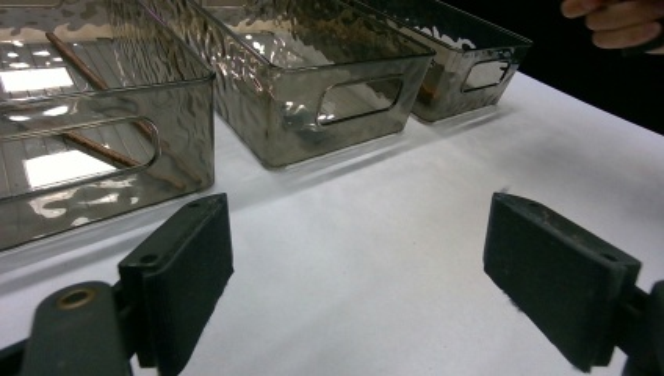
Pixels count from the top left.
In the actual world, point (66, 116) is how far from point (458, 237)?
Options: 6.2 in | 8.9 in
8.9 in
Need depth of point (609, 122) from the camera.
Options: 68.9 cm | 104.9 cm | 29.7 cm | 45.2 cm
45.2 cm
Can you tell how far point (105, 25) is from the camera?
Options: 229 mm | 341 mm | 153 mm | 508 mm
341 mm
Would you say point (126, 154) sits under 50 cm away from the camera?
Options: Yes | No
Yes
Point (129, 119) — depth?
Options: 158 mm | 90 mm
158 mm
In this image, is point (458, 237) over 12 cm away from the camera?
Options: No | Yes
Yes
